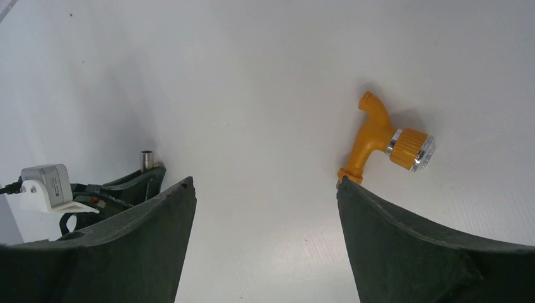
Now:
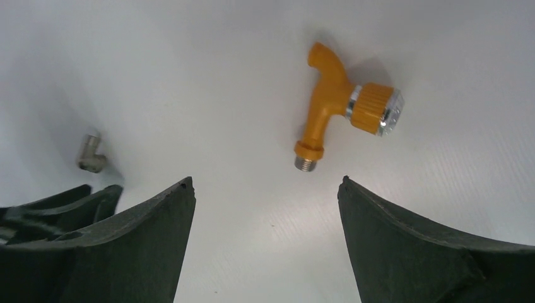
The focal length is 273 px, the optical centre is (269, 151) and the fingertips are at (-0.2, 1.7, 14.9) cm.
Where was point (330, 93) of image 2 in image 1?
[375, 132]
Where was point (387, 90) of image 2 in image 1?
[423, 135]
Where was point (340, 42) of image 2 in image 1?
[386, 93]
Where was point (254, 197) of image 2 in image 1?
[293, 213]
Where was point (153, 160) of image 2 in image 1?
[204, 172]
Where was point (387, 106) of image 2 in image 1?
[422, 148]
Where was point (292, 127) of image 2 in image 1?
[337, 156]
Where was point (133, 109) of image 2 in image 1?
[194, 127]
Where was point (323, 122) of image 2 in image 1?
[366, 155]
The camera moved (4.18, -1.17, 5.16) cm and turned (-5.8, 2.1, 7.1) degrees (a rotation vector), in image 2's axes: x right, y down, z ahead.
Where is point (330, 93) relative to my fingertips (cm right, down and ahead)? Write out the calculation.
In image 1: (375, 132)
Lens distortion: small
Corrected for the turn = (375, 132) rotated by (5.8, -2.1, -7.1) degrees = (360, 92)
Disparity in x = 360 - 330 = 30 px
Pixels from centre = 360 - 269 = 91 px
Depth = (focal length × move right - pixels from centre × move ahead) / disparity = (273 × 4.18 - 91 × 5.16) / 30 = (1141.14 - 469.56) / 30 = 671.58 / 30 = 22.4 cm
Right of the camera = (x - centre x) × depth / focal length = (330 - 269) × 22.4 / 273 = 5.0 cm
Down from the camera = (y - centre y) × depth / focal length = (93 - 151) × 22.4 / 273 = -4.8 cm
Offset = (right, down, depth) - fingertips = (5.0, -4.8, 22.4) - (-0.2, 1.7, 14.9) = (5.2, -6.5, 7.5) cm
Is that point where the fingertips would close? no
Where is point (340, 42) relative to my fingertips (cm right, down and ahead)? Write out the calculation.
In image 1: (386, 93)
Lens distortion: small
Corrected for the turn = (386, 93) rotated by (5.8, -2.1, -7.1) degrees = (368, 51)
Disparity in x = 368 - 340 = 28 px
Pixels from centre = 368 - 269 = 99 px
Depth = (focal length × move right - pixels from centre × move ahead) / disparity = (273 × 4.18 - 99 × 5.16) / 28 = (1141.14 - 510.84) / 28 = 630.3 / 28 = 22.5 cm
Right of the camera = (x - centre x) × depth / focal length = (340 - 269) × 22.5 / 273 = 5.9 cm
Down from the camera = (y - centre y) × depth / focal length = (42 - 151) × 22.5 / 273 = -9.0 cm
Offset = (right, down, depth) - fingertips = (5.9, -9.0, 22.5) - (-0.2, 1.7, 14.9) = (6.1, -10.7, 7.6) cm
Is that point where the fingertips would close? no
